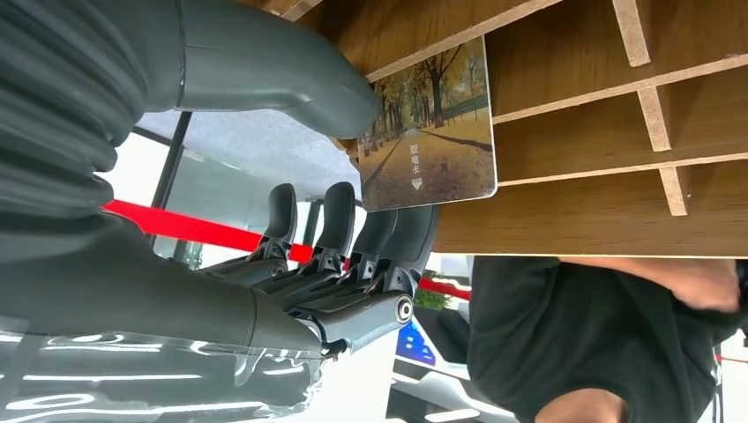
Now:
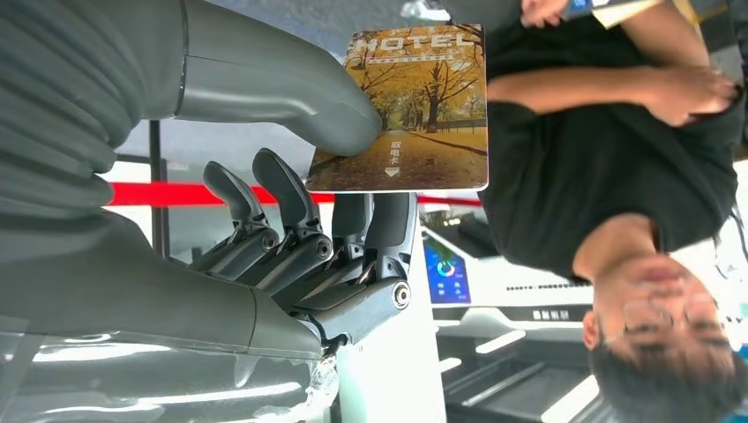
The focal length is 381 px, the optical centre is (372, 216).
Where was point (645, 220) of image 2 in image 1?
[617, 399]
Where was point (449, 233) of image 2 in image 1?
[428, 321]
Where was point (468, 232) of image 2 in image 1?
[446, 324]
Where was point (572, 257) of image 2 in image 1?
[535, 408]
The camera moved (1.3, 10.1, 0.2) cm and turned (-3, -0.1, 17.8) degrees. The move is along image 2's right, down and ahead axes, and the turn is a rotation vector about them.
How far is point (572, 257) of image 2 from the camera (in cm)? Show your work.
In image 1: (535, 408)
Lens distortion: small
Corrected for the turn = (535, 408) rotated by (3, 0.1, -17.8) degrees = (579, 327)
Shift in y = 327 - 257 = 70 px
Pixels from centre = 327 - 216 = 111 px
Depth = (focal length · move down - pixels from centre · move ahead) / shift = (381 · 10.1 - 111 · 0.2) / 70 = (3848.1 - 22.2) / 70 = 3825.9 / 70 = 54.7 cm
